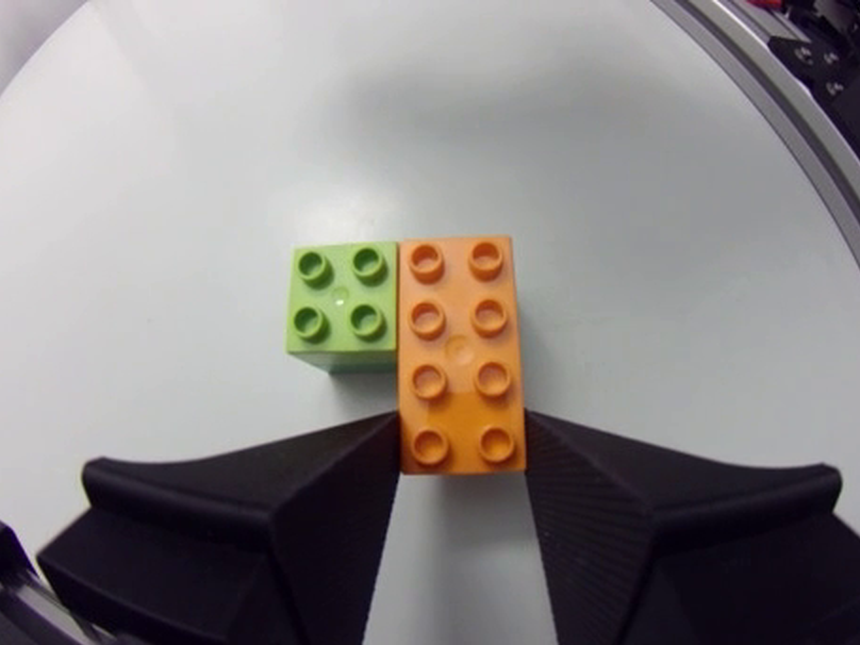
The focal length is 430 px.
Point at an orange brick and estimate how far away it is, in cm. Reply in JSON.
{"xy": [461, 332], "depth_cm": 11.2}
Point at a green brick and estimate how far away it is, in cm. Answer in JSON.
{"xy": [342, 319], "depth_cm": 11.4}
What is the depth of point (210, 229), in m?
0.170
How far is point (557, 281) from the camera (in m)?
0.156
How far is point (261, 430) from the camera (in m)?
0.138
